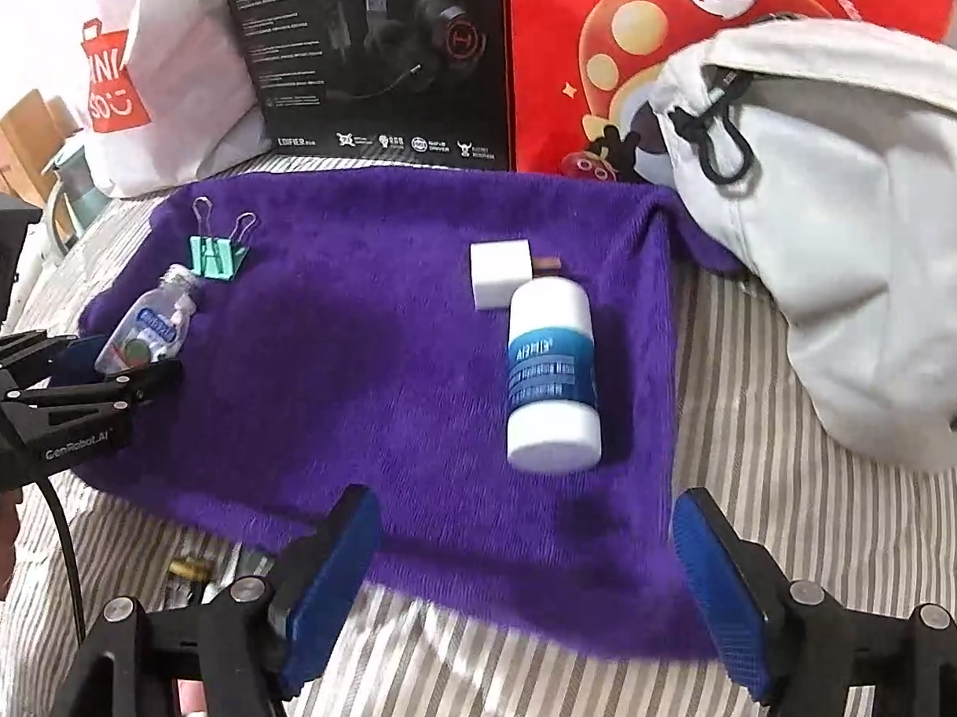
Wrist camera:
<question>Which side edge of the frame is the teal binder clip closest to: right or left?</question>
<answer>left</answer>
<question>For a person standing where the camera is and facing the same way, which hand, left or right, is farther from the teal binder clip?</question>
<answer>right</answer>
